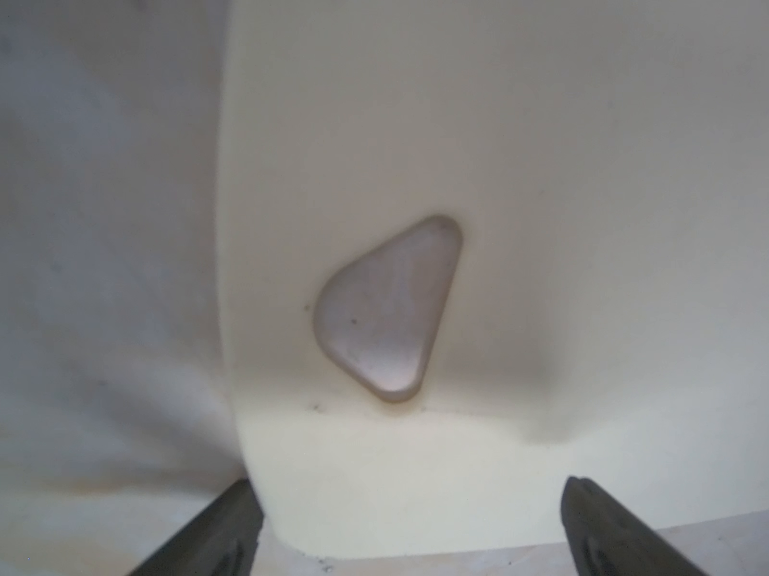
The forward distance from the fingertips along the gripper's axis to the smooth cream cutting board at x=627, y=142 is 0.8 cm.
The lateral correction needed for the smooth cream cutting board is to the right.
